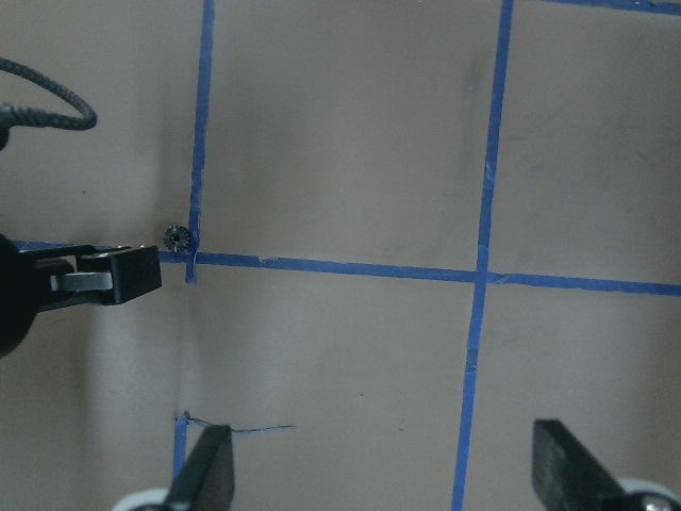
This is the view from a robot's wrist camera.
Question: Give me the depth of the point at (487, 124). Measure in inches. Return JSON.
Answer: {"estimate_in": 16.3}

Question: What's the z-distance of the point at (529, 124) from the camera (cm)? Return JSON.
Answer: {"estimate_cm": 41.6}

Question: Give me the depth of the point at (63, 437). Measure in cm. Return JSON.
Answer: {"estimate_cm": 42.8}

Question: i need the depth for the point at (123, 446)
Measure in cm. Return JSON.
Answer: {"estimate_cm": 43.1}

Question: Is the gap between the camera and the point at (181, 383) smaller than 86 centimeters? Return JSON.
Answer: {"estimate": true}

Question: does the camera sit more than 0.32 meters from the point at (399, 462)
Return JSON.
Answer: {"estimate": true}

